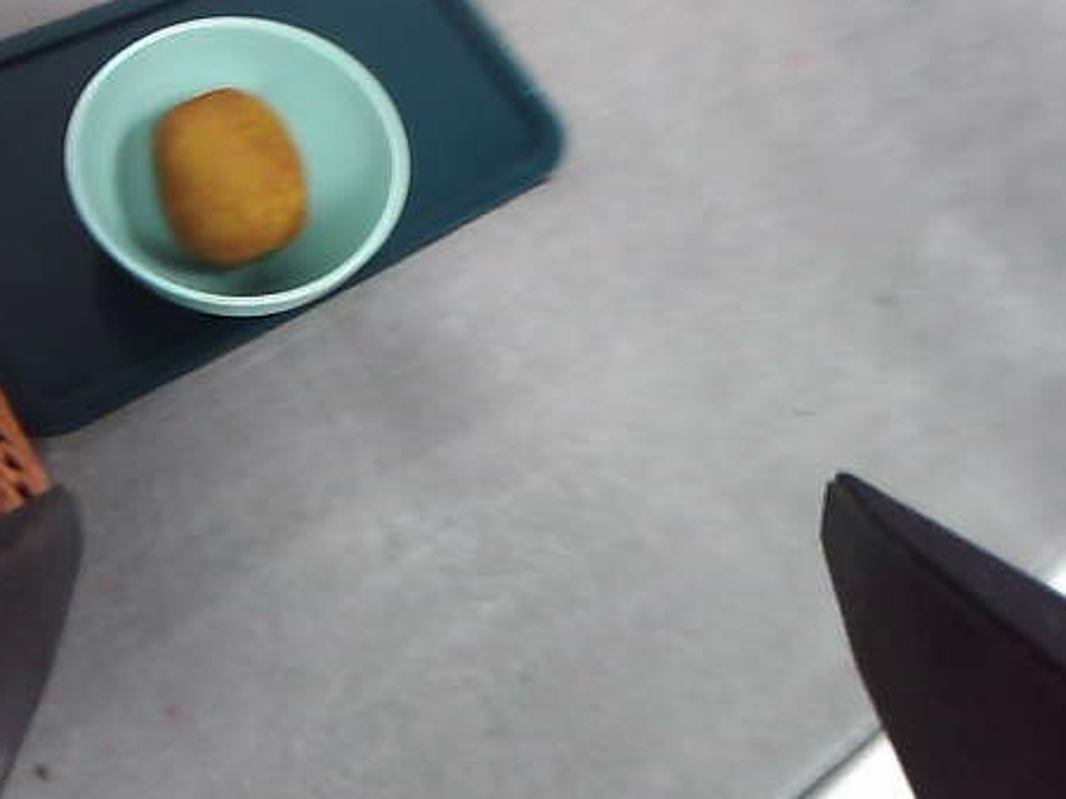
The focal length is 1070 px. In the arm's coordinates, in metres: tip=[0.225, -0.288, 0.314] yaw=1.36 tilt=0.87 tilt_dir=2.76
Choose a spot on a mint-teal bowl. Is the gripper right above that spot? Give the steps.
Mint-teal bowl: pixel (345, 147)
Spot straight below the gripper: (304, 727)
Offset right in the picture ≈ 0.000 m
Offset up in the picture ≈ 0.213 m
Picture right, in the arm's axes = (cos(yaw), sin(yaw)) = (cos(1.36), sin(1.36)) = (0.209, 0.978)
Picture up, in the arm's axes = (-sin(yaw), cos(yaw)) = (-0.978, 0.209)
Move = offset right × picture right + offset up × picture up = 0.000 × (0.209, 0.978) + 0.213 × (-0.978, 0.209) = (-0.208, 0.045) m
Goal = tip + move = (0.225, -0.288) + (-0.208, 0.045) = (0.017, -0.243) m
Length of the move = √((-0.208)² + 0.045²) = 0.213 m
Lined up (within 0.02 m)? 0.213 ≥ 0.02, so no
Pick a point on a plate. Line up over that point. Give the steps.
Plate: pixel (439, 64)
Spot straight below the gripper: (304, 727)
Offset right in the picture ≈ 0.044 m
Offset up in the picture ≈ 0.281 m
Picture right, in the arm's axes = (cos(yaw), sin(yaw)) = (cos(1.36), sin(1.36)) = (0.209, 0.978)
Picture up, in the arm's axes = (-sin(yaw), cos(yaw)) = (-0.978, 0.209)
Move = offset right × picture right + offset up × picture up = 0.044 × (0.209, 0.978) + 0.281 × (-0.978, 0.209) = (-0.266, 0.102) m
Goal = tip + move = (0.225, -0.288) + (-0.266, 0.102) = (-0.041, -0.186) m
Length of the move = √((-0.266)² + 0.102²) = 0.285 m
Lined up before the move (within 0.02 m)? 0.285 ≥ 0.02, so no
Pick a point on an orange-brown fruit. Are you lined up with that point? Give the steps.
Orange-brown fruit: pixel (229, 177)
Spot straight below the gripper: (304, 727)
Offset right in the picture ≈ -0.042 m
Offset up in the picture ≈ 0.182 m
Picture right, in the arm's axes = (cos(yaw), sin(yaw)) = (cos(1.36), sin(1.36)) = (0.209, 0.978)
Picture up, in the arm's axes = (-sin(yaw), cos(yaw)) = (-0.978, 0.209)
Move = offset right × picture right + offset up × picture up = -0.042 × (0.209, 0.978) + 0.182 × (-0.978, 0.209) = (-0.187, -0.003) m
Goal = tip + move = (0.225, -0.288) + (-0.187, -0.003) = (0.038, -0.291) m
Length of the move = √((-0.187)² + (-0.003)²) = 0.187 m
Lined up (within 0.02 m)? 0.187 ≥ 0.02, so no
